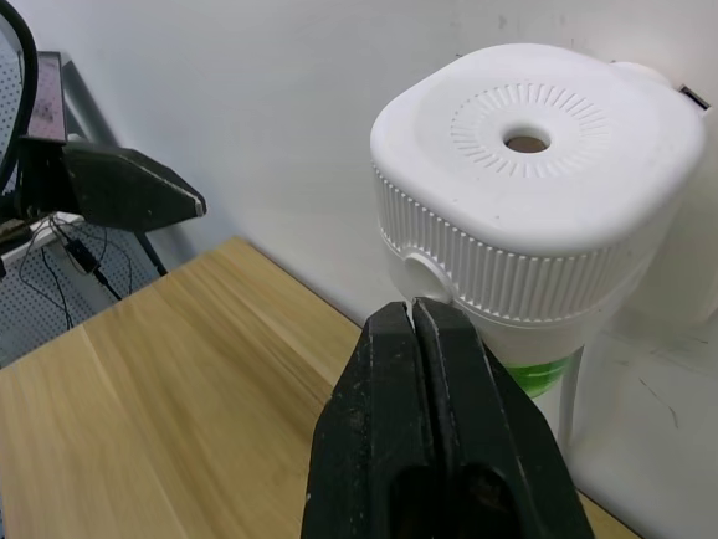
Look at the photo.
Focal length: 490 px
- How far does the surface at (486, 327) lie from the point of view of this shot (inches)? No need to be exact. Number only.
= 4
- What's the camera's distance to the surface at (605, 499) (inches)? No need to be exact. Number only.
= 11
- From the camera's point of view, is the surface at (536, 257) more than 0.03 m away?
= Yes
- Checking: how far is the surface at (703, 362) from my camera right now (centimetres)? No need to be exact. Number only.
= 18
